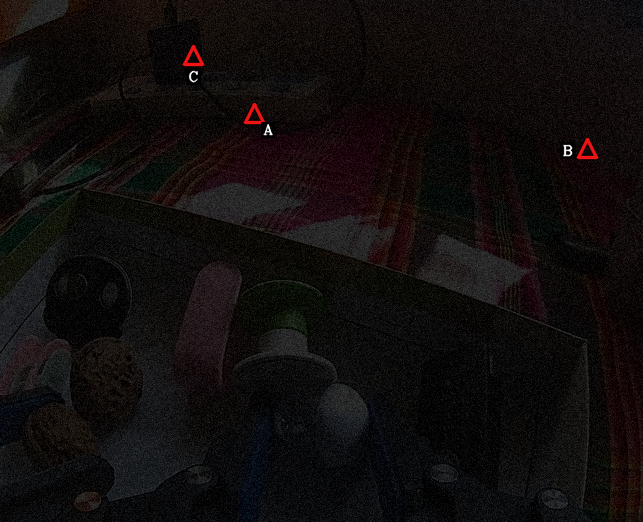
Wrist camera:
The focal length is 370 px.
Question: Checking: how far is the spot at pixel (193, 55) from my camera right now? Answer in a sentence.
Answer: It's about 321 mm away.

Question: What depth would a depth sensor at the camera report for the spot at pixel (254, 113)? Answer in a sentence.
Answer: It's about 299 mm away.

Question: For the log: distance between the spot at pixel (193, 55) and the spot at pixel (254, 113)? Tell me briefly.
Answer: approx 113 mm

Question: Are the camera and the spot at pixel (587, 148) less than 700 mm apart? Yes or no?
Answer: yes

